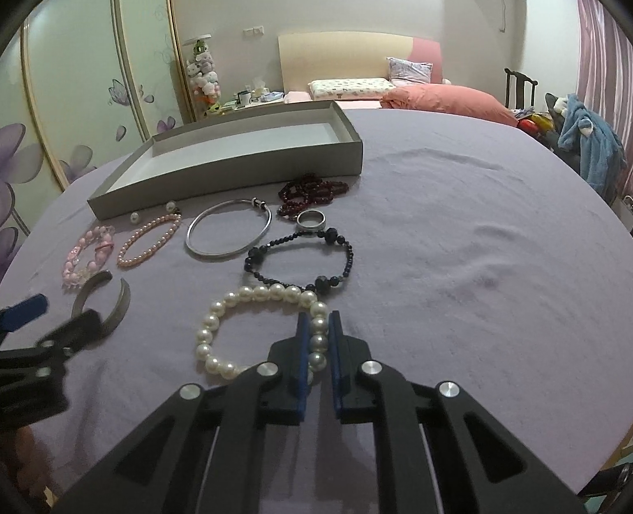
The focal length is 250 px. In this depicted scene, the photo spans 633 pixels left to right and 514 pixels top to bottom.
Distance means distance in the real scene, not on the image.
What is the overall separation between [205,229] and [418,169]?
8.41 inches

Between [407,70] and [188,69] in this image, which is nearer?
[188,69]

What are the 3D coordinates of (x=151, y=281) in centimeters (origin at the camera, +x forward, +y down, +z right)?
(15.9, 1.8, -12.3)

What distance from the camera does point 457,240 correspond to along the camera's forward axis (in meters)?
0.164

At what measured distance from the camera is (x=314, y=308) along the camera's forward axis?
131 mm

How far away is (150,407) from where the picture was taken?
97mm

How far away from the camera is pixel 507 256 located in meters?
0.150

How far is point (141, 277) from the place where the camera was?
0.530 feet

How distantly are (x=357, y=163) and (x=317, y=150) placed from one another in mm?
40

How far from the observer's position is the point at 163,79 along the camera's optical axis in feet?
4.217

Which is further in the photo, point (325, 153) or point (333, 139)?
point (333, 139)

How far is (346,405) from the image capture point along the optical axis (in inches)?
2.45

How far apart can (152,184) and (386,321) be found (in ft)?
0.801

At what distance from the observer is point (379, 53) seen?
5.188 ft

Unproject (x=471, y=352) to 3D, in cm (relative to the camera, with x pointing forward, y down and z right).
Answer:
(10.9, 5.1, 8.3)

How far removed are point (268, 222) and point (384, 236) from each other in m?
0.086

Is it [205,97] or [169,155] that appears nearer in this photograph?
[169,155]
